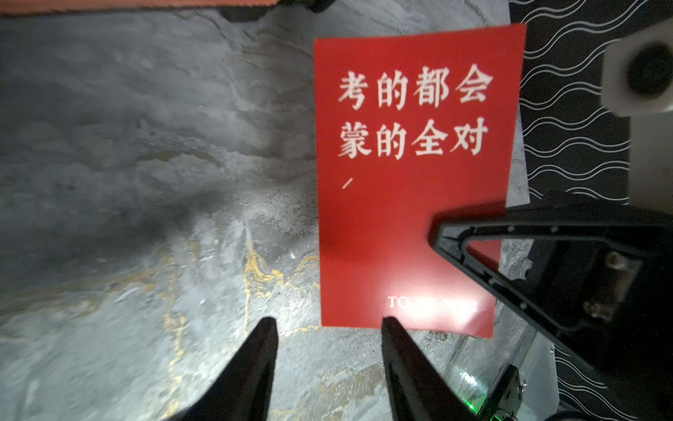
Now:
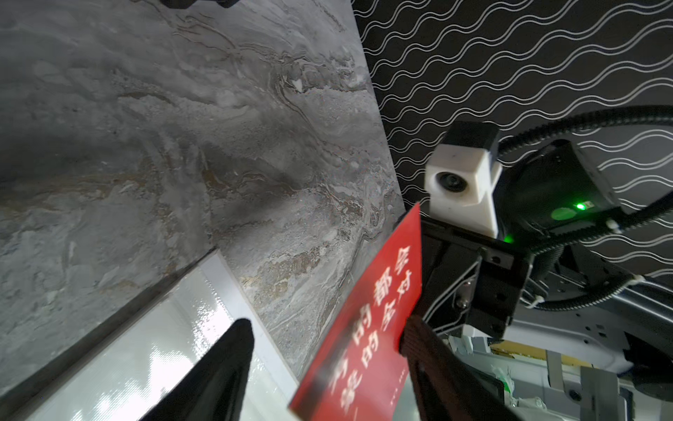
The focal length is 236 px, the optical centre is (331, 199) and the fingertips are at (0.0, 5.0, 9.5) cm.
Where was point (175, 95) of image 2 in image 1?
[222, 149]
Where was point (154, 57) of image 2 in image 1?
[200, 97]
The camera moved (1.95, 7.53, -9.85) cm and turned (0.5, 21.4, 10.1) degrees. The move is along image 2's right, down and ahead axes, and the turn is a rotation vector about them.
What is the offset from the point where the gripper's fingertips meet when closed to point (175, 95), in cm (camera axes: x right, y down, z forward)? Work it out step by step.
Match in image 1: (222, 149)
Lens distortion: small
Without the rotation = (222, 149) rotated by (-0.5, -21.4, -10.1) degrees = (75, 171)
Parallax in x = 75 − 175 = -100 px
Pixels from centre = 75 − 331 = -256 px
Depth = (focal length × move right − pixels from centre × move ahead) / parallax = (236 × 1.95 − (-256) × (-9.85)) / (-100) = (460.2 − 2521.6) / (-100) = -2061.4 / (-100) = 20.6 cm
Right of the camera ≈ -13.7 cm
Down from the camera ≈ -8.5 cm
Offset = (right, down, depth) − fingertips = (-13.7, -8.5, 20.6) − (0.0, 5.0, 9.5) = (-13.7, -13.5, 11.1) cm
If I closed now, would that point be between the fingertips? no
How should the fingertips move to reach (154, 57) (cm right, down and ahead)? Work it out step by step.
Match in image 1: (200, 97)
Lens distortion: small
Without the rotation = (200, 97) rotated by (-0.5, -21.4, -10.1) degrees = (21, 104)
Parallax in x = 21 − 154 = -133 px
Pixels from centre = 21 − 331 = -310 px
Depth = (focal length × move right − pixels from centre × move ahead) / parallax = (236 × 1.95 − (-310) × (-9.85)) / (-133) = (460.2 − 3053.5) / (-133) = -2593.3 / (-133) = 19.5 cm
Right of the camera ≈ -14.7 cm
Down from the camera ≈ -11.0 cm
Offset = (right, down, depth) − fingertips = (-14.7, -11.0, 19.5) − (0.0, 5.0, 9.5) = (-14.7, -16.0, 10.0) cm
If I closed now, would that point be between the fingertips? no
